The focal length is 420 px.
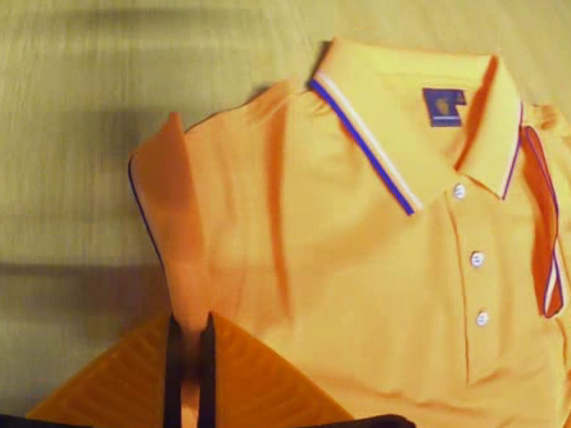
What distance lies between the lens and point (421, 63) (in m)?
0.259

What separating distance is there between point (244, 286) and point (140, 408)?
10.8cm

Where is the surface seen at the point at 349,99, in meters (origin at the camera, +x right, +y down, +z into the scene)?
(0.040, -0.074, 0.230)

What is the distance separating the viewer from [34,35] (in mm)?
191

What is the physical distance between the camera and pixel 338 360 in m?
0.201

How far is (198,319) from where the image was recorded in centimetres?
14.1

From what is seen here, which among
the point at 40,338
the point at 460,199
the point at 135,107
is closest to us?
the point at 40,338

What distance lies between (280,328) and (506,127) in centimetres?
21.5

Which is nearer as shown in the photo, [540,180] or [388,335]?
[388,335]

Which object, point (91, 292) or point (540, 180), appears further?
point (540, 180)

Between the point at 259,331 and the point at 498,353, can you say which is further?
the point at 498,353

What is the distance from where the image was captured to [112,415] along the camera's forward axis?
8.5cm

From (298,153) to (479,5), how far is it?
0.920 feet

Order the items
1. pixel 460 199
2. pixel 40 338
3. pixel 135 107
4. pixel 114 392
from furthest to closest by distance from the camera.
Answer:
pixel 460 199 > pixel 135 107 > pixel 40 338 > pixel 114 392

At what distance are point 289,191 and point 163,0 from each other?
0.532 ft

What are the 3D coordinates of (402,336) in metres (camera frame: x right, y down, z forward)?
(0.067, 0.077, 0.214)

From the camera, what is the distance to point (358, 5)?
269 mm

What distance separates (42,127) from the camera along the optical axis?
0.602 feet

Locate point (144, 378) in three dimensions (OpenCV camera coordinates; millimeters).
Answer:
(-37, 55, 105)

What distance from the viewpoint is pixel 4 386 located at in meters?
0.152

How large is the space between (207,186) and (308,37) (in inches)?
5.41

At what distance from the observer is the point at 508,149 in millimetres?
258

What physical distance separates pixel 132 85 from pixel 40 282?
131mm
